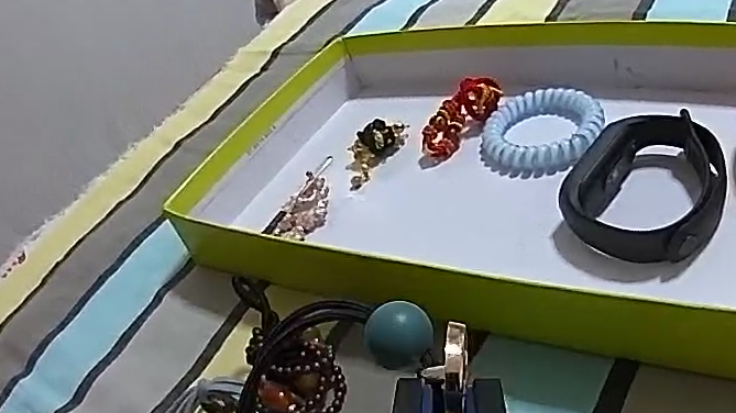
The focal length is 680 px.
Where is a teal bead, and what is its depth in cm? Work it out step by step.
Position in the image: (397, 328)
Edges: (362, 336), (434, 336)
Size in the image = 434 − 362 = 72 px
Real size ≈ 1.4 cm
Distance = focal length × real size / size in the image = 680 × 1.4 / 72 = 13.2 cm
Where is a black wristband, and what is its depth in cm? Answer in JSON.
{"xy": [650, 198], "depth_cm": 24.1}
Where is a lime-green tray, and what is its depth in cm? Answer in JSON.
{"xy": [556, 323], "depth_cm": 19.6}
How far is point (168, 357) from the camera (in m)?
0.259
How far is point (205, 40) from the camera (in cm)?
139.9
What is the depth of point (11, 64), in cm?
110.3
